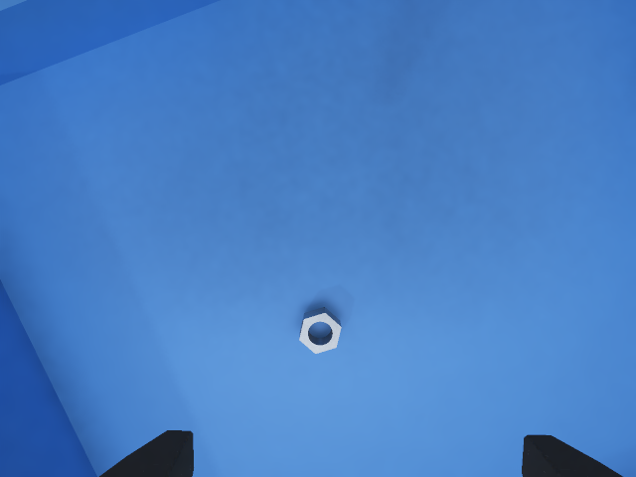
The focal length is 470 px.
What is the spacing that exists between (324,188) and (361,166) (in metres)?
0.018

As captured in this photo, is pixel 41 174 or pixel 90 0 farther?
pixel 41 174

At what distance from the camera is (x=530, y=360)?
21.0cm

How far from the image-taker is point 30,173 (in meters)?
0.192

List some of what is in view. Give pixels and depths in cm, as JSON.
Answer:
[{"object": "bin", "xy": [305, 203], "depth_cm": 19.7}, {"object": "nut", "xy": [324, 341], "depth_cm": 20.1}]

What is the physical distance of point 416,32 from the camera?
0.613 ft

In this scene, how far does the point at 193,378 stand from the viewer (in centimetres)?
20.8

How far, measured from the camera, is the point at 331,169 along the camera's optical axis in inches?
7.66

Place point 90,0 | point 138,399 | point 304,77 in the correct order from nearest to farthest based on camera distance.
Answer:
1. point 90,0
2. point 304,77
3. point 138,399

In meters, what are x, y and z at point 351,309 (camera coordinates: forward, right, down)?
(0.204, 0.014, 0.031)

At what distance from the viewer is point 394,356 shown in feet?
0.683

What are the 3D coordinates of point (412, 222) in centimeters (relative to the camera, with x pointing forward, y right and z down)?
(19.9, 4.0, -0.7)

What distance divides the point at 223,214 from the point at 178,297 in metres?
0.041

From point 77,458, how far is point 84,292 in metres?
0.074

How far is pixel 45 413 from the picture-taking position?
197mm

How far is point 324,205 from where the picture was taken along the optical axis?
0.646 feet

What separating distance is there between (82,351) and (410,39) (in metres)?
0.190

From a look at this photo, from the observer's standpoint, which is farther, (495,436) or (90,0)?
(495,436)
